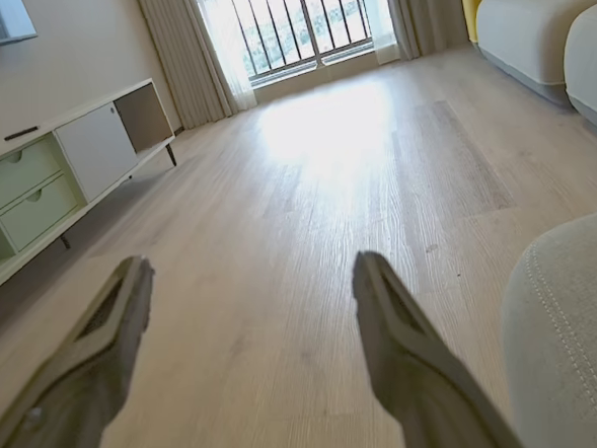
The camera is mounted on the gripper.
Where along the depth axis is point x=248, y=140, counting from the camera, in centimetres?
approximately 270.6 centimetres

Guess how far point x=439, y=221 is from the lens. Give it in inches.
approximately 50.4 inches

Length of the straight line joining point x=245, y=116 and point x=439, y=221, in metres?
approximately 2.287 metres

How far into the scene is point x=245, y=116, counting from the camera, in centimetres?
approximately 333.5 centimetres

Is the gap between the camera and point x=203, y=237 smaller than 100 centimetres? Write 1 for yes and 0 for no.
0

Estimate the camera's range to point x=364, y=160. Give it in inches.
approximately 73.1 inches

